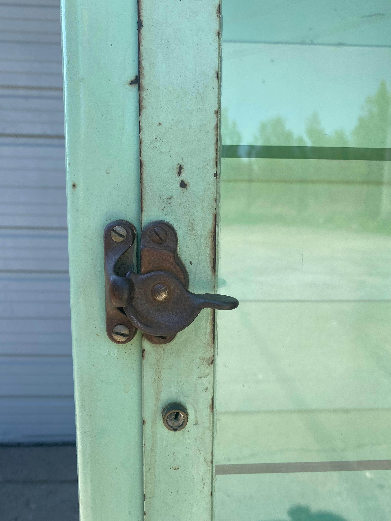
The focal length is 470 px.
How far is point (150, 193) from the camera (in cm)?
27.2
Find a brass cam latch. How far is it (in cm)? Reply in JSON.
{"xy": [149, 287], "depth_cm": 26.3}
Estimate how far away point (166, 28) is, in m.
0.261
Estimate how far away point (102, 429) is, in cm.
28.7
